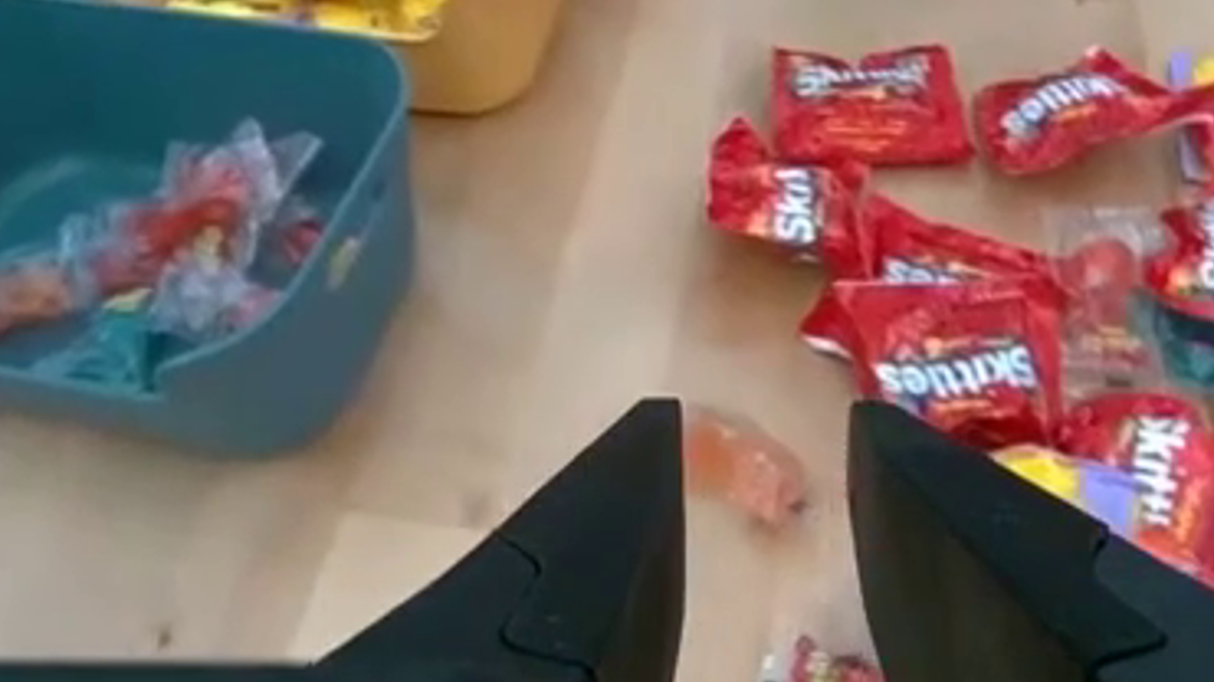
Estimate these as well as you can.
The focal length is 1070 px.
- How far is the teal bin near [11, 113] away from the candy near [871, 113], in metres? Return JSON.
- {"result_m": 0.346}
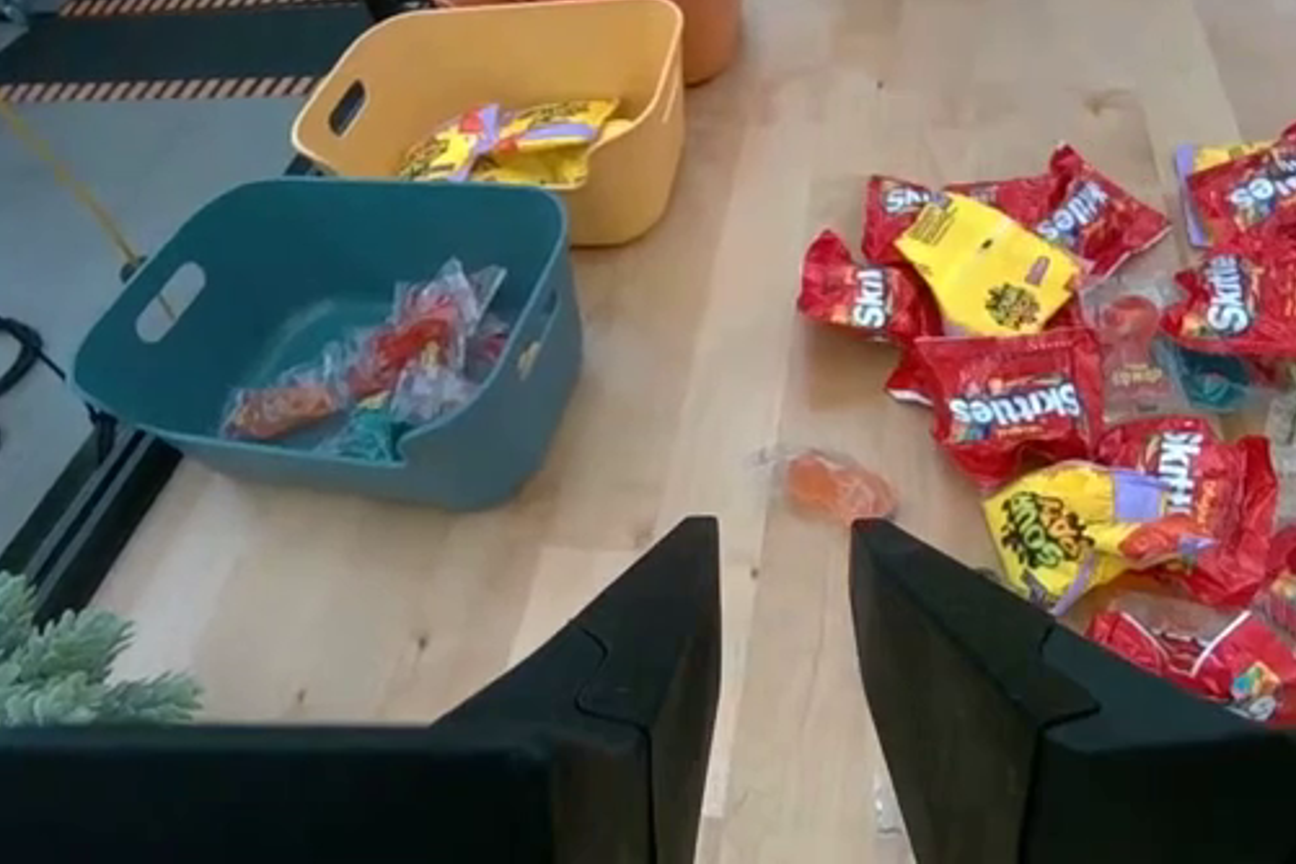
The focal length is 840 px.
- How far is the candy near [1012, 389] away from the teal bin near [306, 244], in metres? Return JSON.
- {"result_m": 0.361}
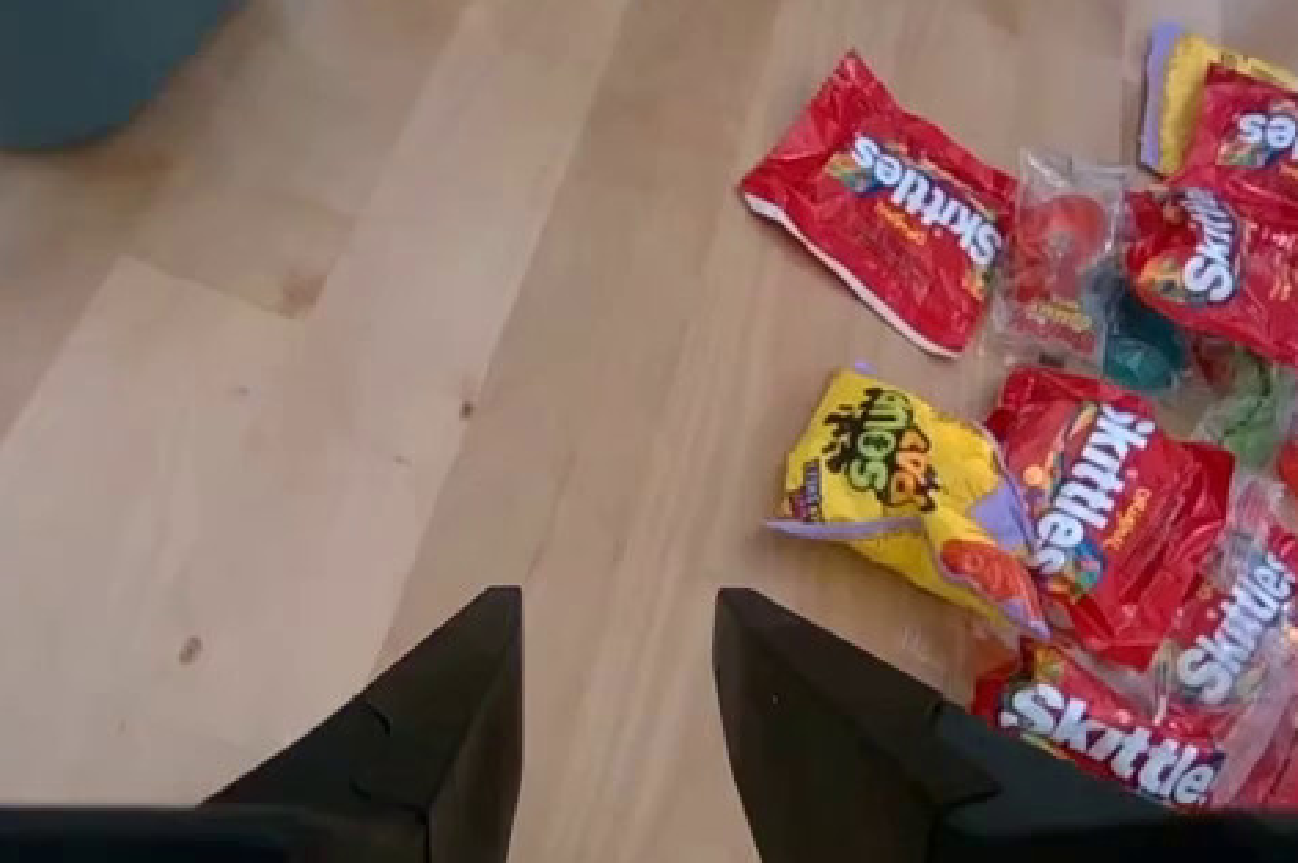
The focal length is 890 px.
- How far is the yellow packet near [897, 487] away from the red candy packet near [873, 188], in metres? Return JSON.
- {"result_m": 0.107}
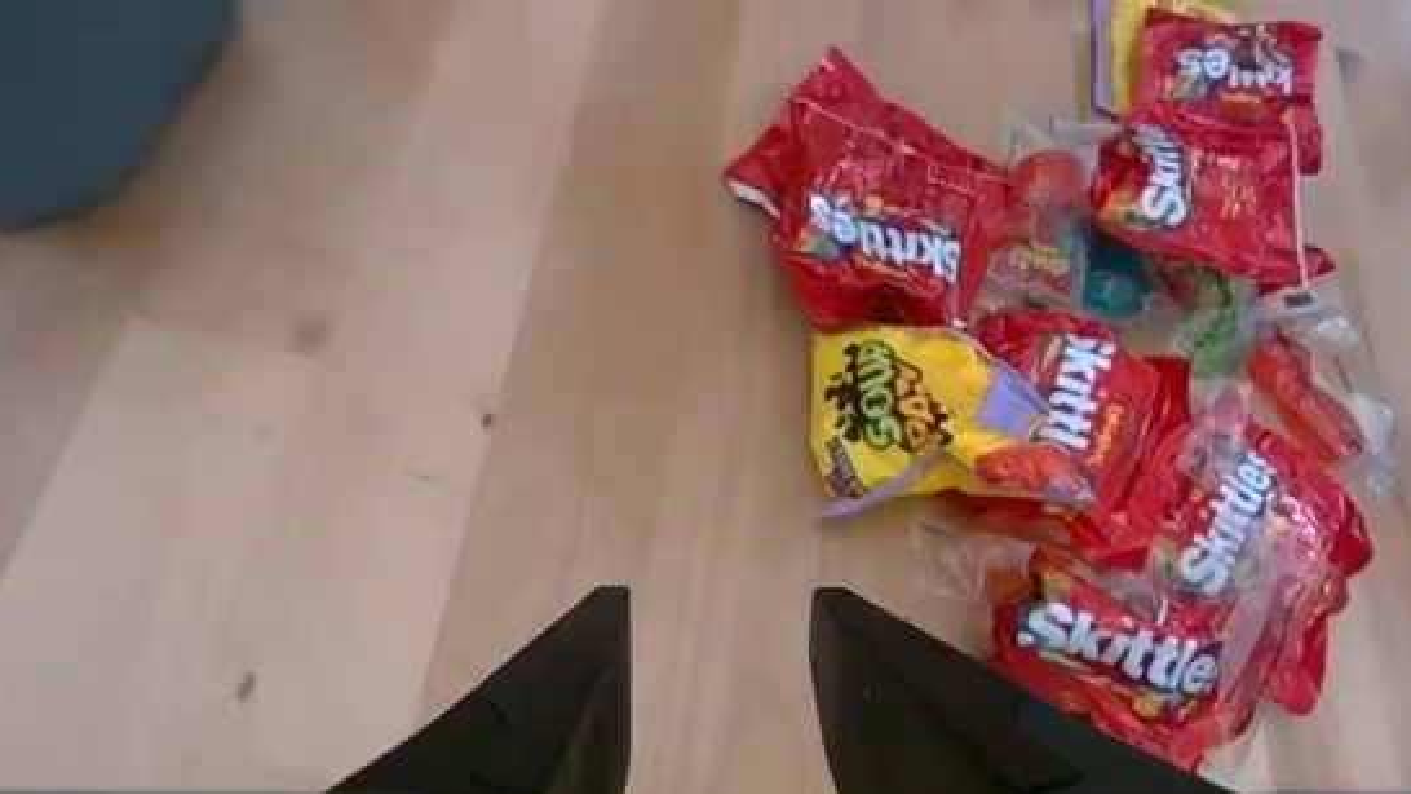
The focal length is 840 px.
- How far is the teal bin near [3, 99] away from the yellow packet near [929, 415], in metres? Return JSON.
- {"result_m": 0.219}
